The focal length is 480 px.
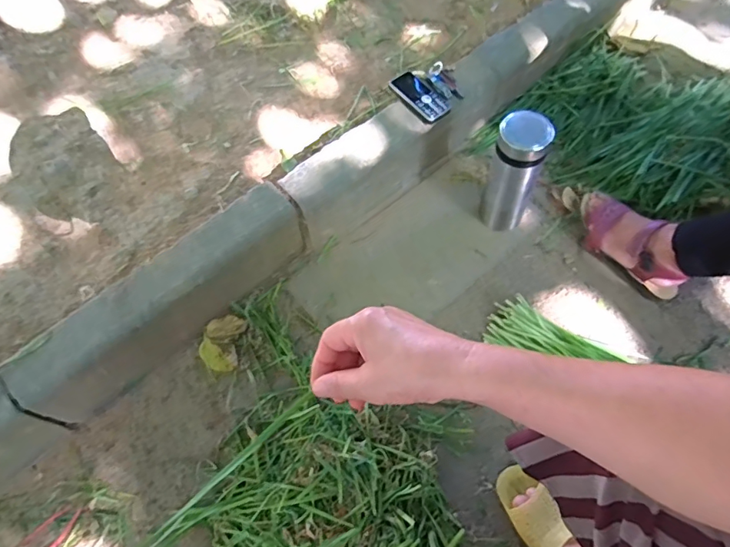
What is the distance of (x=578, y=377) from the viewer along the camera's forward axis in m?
0.309

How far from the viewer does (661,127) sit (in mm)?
963

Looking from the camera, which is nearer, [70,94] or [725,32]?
[70,94]

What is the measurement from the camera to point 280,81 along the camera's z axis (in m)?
1.058

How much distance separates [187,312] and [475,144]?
0.697 meters

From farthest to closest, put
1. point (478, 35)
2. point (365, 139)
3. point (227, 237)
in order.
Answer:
point (478, 35)
point (365, 139)
point (227, 237)

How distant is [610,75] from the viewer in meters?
1.113

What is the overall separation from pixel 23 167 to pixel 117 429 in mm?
537

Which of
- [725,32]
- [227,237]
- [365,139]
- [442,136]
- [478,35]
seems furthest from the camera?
[725,32]

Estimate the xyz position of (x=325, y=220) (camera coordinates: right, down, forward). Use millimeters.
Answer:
(-72, -98, 882)

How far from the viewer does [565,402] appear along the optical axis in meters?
0.311

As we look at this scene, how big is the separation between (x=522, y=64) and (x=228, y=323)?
798mm

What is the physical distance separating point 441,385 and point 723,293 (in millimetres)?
810

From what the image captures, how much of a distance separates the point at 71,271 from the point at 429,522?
71.1cm

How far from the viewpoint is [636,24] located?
1.251 m

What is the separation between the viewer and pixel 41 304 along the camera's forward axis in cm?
80.3

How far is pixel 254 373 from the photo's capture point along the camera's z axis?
0.830 m

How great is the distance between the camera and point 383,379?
0.345m

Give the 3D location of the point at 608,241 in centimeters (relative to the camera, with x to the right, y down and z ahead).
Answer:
(44.3, -5.8, 87.7)

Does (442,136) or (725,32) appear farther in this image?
(725,32)

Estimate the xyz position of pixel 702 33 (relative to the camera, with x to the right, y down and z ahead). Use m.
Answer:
(0.846, -0.601, 1.208)

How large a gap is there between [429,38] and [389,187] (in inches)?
16.26

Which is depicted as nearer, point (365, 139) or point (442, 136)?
point (365, 139)
